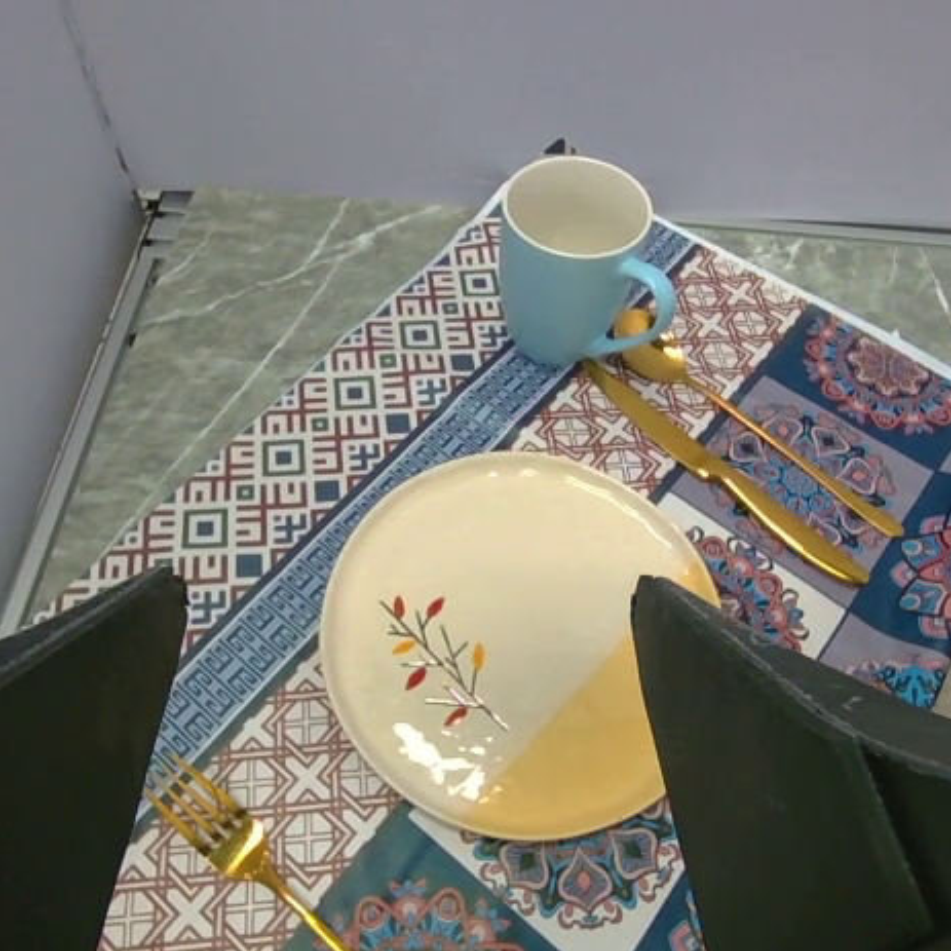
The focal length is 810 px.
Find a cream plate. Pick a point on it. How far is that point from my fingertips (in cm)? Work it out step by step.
Where the fingertips would meet: at (406, 593), depth ≈ 14.9 cm
Cream plate: at (479, 668), depth ≈ 40.9 cm
Ahead = object depth - fingertip depth = 40.9 - 14.9 = 26.0 cm
Right of the fingertips ≈ 2.7 cm
Down from the fingertips ≈ 6.9 cm
Total distance = √(ahead² + right² + down²) = √(26.0² + 2.7² + 6.9²) = 27.0 cm
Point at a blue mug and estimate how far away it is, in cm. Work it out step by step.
Position in the image: (576, 214)
Opposite edges: (552, 156), (602, 354)
Span in the image = √((602 - 552)² + (354 - 156)²) = 204 px
Physical span ≈ 11.7 cm
Depth = focal length · physical span / span in the image = 810 · 11.7 / 204 = 46.5 cm
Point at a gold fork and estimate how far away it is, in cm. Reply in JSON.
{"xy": [224, 832], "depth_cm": 37.3}
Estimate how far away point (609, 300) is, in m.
0.456
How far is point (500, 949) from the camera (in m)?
0.353
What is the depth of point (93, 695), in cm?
11.1
